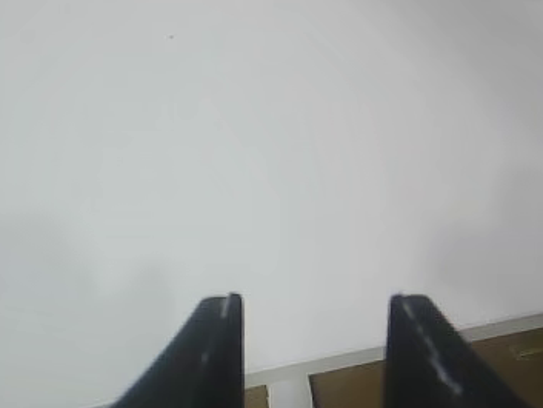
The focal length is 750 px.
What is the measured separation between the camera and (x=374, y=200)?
0.37 m

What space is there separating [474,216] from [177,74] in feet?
0.62

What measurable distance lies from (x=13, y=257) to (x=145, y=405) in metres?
0.32

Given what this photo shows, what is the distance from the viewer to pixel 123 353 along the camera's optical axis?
1.150ft

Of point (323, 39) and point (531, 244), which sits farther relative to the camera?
point (323, 39)

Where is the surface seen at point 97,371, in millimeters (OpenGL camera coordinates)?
(-77, -74, -348)

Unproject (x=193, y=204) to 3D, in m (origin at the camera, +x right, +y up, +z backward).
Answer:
(-0.040, 0.000, -0.388)

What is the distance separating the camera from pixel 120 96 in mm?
435

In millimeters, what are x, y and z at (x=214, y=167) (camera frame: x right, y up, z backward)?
(-30, 19, -398)

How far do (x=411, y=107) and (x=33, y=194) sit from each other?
20.6cm

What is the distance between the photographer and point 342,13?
444 mm

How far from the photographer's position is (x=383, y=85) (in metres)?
0.41

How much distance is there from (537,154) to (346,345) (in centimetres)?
13.6

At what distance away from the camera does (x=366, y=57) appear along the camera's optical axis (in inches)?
16.63

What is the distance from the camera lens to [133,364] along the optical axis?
347mm

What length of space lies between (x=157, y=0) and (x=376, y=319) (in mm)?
254

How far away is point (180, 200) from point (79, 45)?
0.14 meters

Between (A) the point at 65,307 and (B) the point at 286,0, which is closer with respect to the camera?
(A) the point at 65,307

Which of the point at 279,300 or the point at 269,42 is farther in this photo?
the point at 269,42

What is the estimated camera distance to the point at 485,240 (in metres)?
0.35

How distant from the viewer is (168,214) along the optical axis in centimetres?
38.7
